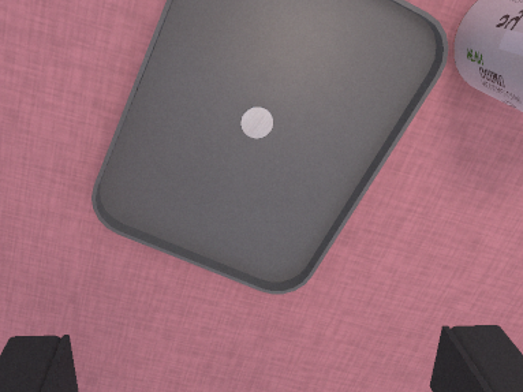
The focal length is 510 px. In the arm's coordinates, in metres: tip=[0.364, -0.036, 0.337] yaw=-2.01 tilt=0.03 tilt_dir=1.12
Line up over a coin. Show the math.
Coin: at (257, 122)
Going straight down, the gripper lands at: (237, 107)
Error right in the picture ≈ 0.014 m
Error up in the picture ≈ -0.010 m
Picture right, in the arm's axes = (cos(yaw), sin(yaw)) = (cos(-2.01), sin(-2.01)) = (-0.425, -0.905)
Picture up, in the arm's axes = (-sin(yaw), cos(yaw)) = (0.905, -0.425)
Move = error right × picture right + error up × picture up = 0.014 × (-0.425, -0.905) + (-0.010) × (0.905, -0.425) = (-0.015, -0.008) m
Goal = tip + move = (0.364, -0.036) + (-0.015, -0.008) = (0.349, -0.044) m
Length of the move = √((-0.015)² + (-0.008)²) = 0.017 m
Lined up already (within 0.02 m)? 0.017 < 0.02, so yes
